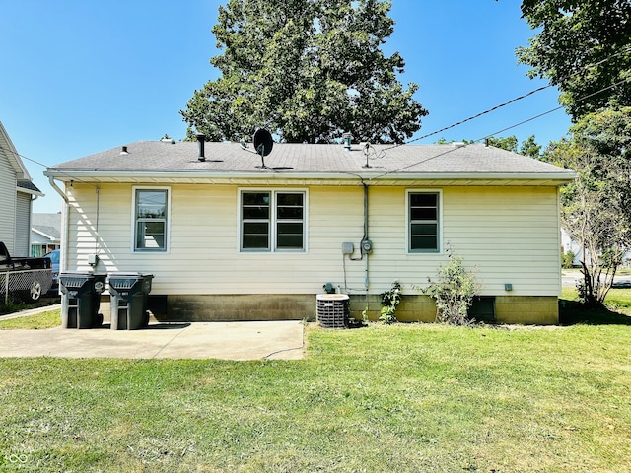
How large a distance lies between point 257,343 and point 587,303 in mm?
8930

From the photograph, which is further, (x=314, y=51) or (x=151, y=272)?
(x=314, y=51)

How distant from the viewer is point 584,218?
941cm

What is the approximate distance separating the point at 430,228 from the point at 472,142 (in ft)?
11.8

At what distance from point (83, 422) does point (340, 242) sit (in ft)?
17.9

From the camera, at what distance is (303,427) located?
9.36ft

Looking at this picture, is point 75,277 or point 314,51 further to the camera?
point 314,51

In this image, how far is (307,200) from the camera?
7.57 metres

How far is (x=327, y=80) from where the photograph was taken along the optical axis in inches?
674

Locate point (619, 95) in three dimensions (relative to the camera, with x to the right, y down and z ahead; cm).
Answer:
(1370, -637, 1573)

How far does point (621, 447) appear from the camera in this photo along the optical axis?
2.60 m

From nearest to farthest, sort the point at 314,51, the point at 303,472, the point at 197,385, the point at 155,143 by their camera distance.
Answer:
1. the point at 303,472
2. the point at 197,385
3. the point at 155,143
4. the point at 314,51

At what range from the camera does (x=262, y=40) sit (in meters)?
20.0

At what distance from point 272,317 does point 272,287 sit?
659mm

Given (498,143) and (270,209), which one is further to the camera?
(498,143)

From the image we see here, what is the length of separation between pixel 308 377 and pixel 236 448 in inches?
59.4

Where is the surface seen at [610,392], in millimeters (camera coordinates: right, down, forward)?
(3088, 1634, 3650)

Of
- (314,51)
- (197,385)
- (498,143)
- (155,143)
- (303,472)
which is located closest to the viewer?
(303,472)

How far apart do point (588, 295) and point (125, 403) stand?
10.8 metres

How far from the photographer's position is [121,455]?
244 cm

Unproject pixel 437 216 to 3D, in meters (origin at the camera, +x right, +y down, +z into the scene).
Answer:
(2.67, -0.44, 7.64)

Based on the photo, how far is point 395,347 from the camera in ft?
17.4

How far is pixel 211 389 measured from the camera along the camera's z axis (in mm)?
3604
